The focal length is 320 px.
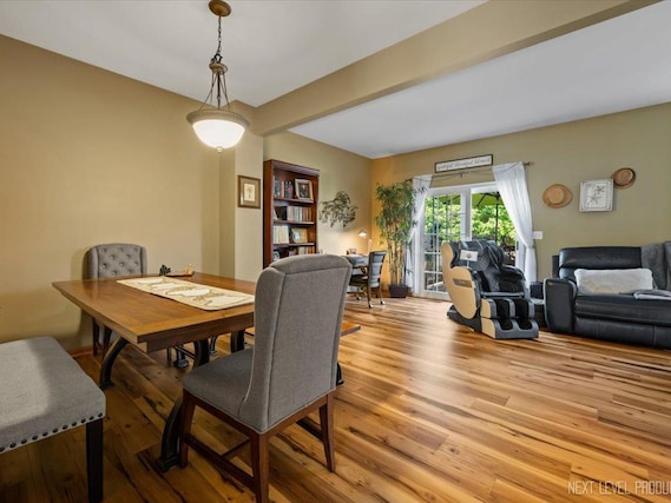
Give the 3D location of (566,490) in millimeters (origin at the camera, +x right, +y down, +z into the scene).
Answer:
(987, 1025, 1388)

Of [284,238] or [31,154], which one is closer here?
[31,154]

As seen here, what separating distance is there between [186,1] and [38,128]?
170 centimetres

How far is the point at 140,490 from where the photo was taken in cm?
132

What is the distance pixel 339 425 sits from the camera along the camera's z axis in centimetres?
182

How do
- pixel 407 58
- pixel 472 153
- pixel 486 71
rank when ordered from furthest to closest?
pixel 472 153 > pixel 486 71 > pixel 407 58

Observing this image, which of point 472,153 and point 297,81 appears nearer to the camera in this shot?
point 297,81

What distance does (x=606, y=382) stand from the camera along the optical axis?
2.42 m

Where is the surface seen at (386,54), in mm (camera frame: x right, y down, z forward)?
(417, -1638, 2664)

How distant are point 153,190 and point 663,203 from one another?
5747 millimetres

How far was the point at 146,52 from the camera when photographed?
2707 millimetres

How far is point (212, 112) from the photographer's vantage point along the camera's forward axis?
205 centimetres

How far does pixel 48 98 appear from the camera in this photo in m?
2.67

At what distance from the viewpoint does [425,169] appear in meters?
5.66

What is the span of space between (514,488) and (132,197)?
12.1 ft

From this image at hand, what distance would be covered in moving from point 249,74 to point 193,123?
4.24 feet

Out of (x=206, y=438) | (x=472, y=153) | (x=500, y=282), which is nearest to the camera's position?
(x=206, y=438)

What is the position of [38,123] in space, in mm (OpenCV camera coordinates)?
(-2497, -1078, 2621)

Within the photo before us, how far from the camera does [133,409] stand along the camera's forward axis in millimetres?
1945

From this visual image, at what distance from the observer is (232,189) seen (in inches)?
148

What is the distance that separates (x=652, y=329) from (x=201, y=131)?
4.34 meters

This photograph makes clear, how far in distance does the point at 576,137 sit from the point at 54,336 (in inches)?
248

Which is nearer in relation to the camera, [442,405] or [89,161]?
[442,405]
